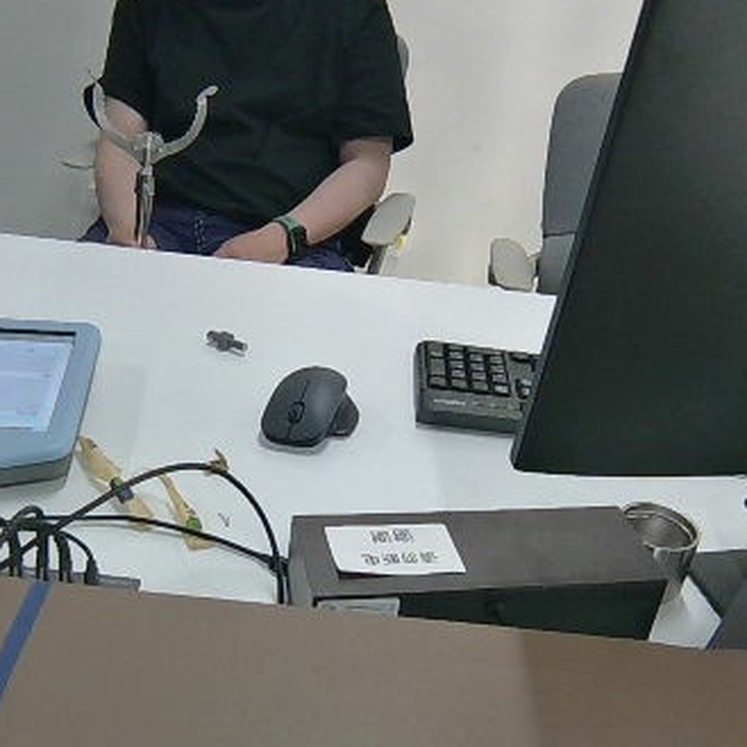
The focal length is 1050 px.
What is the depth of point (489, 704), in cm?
49.8
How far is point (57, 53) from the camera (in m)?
2.224
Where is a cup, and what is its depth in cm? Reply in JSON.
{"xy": [664, 530], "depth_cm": 74.5}
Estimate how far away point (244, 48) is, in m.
1.636
